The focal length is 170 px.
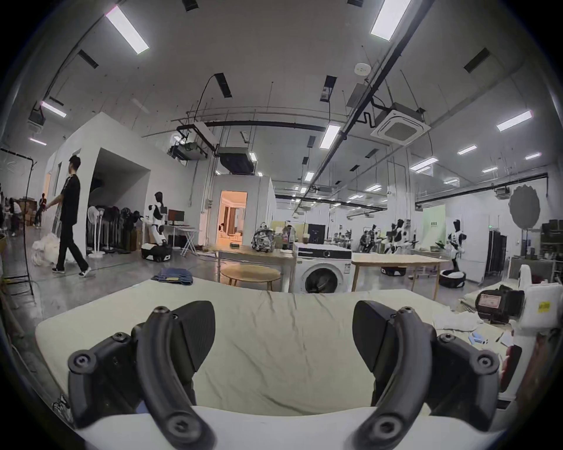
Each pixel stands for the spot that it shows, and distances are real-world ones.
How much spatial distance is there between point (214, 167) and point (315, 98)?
15.560 ft

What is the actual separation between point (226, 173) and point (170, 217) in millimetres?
3196

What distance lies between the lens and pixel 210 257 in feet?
15.184

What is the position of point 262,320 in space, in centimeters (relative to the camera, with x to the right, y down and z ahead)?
(-9.0, 44.9, 70.7)

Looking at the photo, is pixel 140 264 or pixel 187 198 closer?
pixel 140 264

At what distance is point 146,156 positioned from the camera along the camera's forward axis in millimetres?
3523

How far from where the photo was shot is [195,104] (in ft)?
15.350

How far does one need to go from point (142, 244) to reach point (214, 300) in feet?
15.186

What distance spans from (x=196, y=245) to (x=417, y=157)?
10744 millimetres

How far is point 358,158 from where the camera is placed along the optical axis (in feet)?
26.560

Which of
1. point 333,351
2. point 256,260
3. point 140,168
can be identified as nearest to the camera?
point 333,351

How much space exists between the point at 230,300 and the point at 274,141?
819.2cm

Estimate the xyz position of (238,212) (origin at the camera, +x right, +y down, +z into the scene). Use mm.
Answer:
(-1825, -551, 6869)

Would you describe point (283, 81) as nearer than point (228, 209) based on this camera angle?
Yes

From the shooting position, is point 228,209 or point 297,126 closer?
point 297,126

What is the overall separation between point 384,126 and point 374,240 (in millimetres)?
4845

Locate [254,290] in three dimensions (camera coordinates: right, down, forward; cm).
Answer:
(-18.7, 45.2, 109.6)

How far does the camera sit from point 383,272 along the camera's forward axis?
13.793 ft

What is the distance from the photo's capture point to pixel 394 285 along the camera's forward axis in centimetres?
310.5

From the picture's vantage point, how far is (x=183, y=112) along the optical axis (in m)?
5.015

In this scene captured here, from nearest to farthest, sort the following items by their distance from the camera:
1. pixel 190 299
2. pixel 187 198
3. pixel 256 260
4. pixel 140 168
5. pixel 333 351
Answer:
pixel 333 351 < pixel 190 299 < pixel 256 260 < pixel 140 168 < pixel 187 198

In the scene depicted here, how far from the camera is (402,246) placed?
12.516 ft

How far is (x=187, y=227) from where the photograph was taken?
17.485 feet
